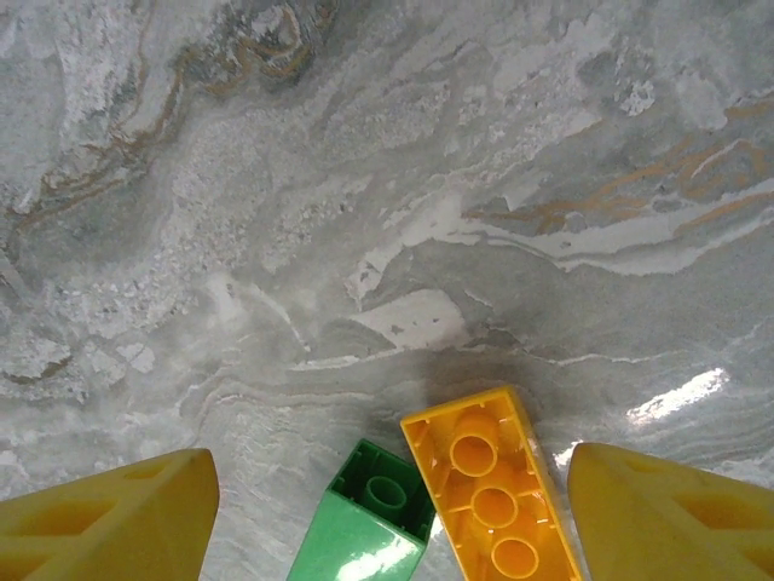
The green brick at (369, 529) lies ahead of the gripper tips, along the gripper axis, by 21 millimetres.
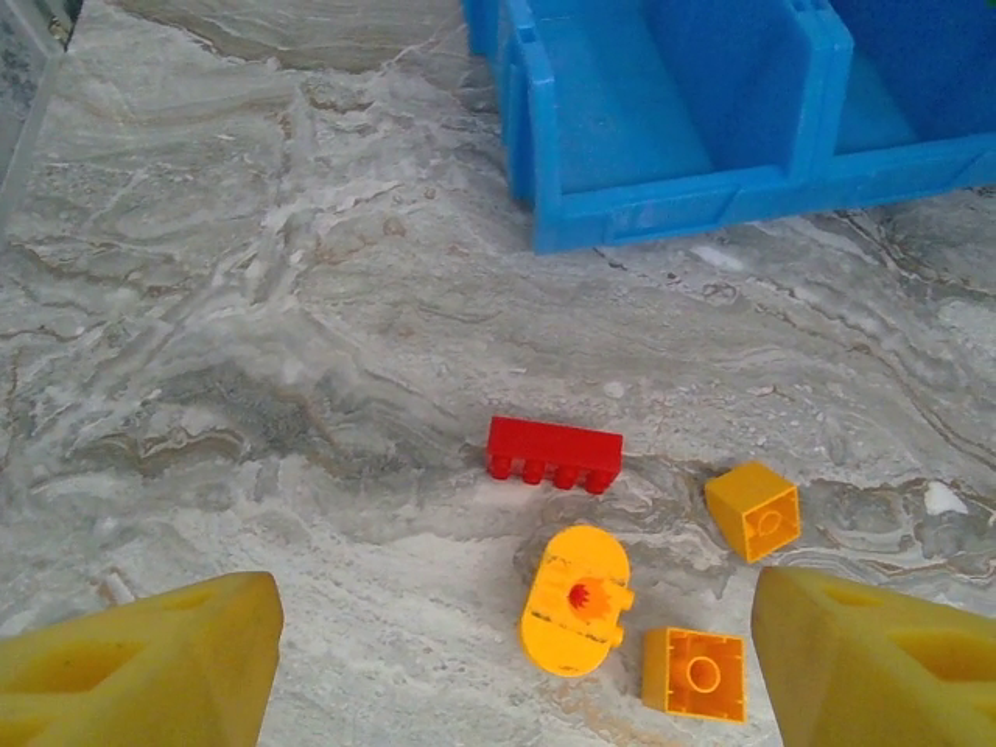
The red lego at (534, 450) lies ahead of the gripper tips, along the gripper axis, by 176 millimetres.
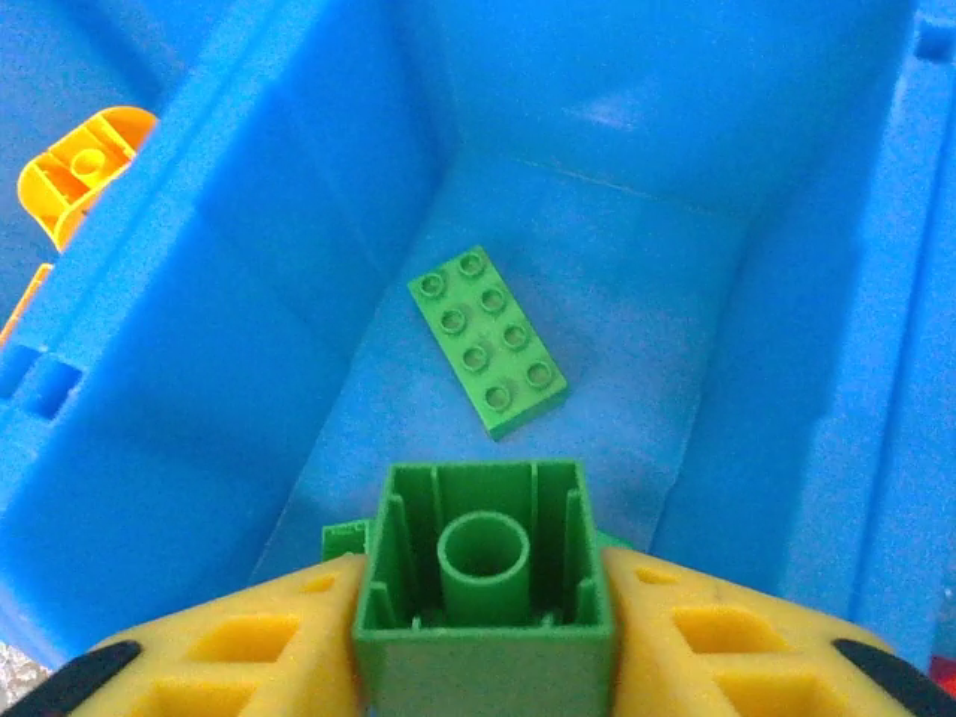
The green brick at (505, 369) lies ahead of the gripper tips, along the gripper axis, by 111 millimetres.
